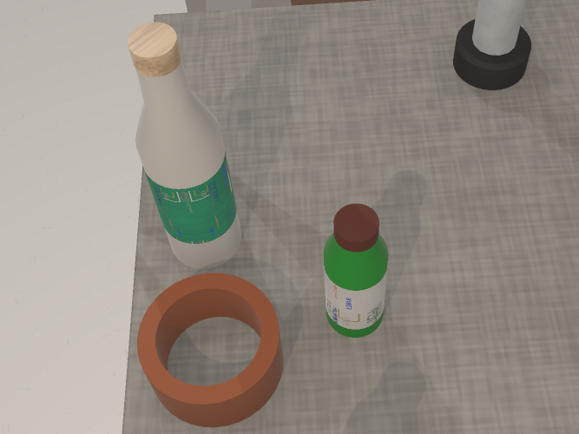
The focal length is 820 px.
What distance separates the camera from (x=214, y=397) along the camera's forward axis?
566 mm

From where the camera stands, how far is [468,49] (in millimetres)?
745

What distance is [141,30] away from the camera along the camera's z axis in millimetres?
504

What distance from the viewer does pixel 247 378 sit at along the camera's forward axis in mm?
572

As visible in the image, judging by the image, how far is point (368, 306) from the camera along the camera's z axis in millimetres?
595

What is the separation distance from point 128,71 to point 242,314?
123.8 cm

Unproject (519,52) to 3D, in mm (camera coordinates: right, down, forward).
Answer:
(208, -149, 739)

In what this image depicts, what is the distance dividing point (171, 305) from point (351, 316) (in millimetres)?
132

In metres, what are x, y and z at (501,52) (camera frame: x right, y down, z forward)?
(0.191, -0.148, 0.736)

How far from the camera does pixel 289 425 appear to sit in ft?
1.972

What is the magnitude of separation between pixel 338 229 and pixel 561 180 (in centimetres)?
26.5

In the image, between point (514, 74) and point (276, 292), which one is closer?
point (276, 292)

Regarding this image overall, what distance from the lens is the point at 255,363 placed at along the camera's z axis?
0.578 metres

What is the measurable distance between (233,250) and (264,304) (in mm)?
87

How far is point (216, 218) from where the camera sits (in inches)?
24.57

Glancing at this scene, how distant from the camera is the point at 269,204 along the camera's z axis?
707 millimetres

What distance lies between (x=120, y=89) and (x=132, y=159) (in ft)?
0.626

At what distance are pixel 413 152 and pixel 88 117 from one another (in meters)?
1.120

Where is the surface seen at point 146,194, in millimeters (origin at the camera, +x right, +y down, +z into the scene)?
(-125, -19, 720)
